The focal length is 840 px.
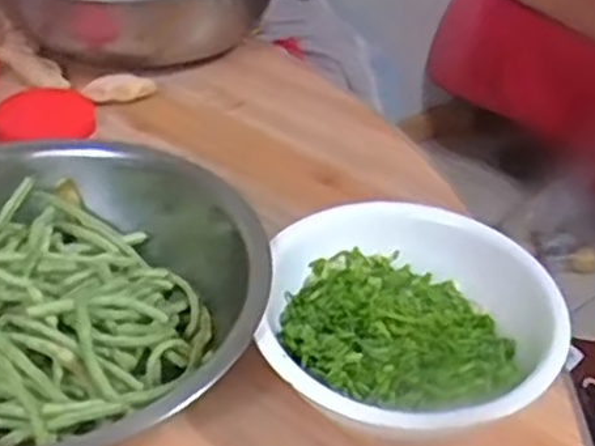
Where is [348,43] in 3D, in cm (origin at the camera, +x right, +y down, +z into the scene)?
(7.7, -27.1, 125.6)

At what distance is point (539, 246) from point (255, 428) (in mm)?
1390

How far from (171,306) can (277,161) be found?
0.213 metres

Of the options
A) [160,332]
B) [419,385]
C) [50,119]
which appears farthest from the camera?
[50,119]

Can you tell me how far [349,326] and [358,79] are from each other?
765mm

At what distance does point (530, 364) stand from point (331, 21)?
84.2 cm

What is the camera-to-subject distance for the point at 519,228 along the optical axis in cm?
182.0

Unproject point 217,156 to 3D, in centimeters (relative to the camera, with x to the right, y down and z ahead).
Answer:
(-7.1, -5.9, 74.7)

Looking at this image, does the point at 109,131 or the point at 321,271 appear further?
the point at 109,131

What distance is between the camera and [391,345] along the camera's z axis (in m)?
0.487

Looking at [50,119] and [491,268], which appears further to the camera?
[50,119]

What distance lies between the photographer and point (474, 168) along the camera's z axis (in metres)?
1.910

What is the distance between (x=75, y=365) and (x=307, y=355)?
0.436ft

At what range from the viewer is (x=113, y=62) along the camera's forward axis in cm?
82.4

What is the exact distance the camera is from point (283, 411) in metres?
0.519

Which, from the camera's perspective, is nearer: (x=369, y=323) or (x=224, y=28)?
(x=369, y=323)

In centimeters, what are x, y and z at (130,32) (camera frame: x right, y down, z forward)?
(-15.9, -18.1, 79.7)

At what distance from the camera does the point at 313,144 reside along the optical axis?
2.468 ft

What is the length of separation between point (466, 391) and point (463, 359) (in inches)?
0.80

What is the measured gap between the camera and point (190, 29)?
84.0cm

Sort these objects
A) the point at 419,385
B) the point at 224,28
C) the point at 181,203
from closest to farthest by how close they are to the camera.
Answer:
the point at 419,385
the point at 181,203
the point at 224,28

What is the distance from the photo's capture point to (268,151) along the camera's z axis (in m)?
0.749

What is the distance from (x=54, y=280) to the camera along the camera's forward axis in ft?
1.757
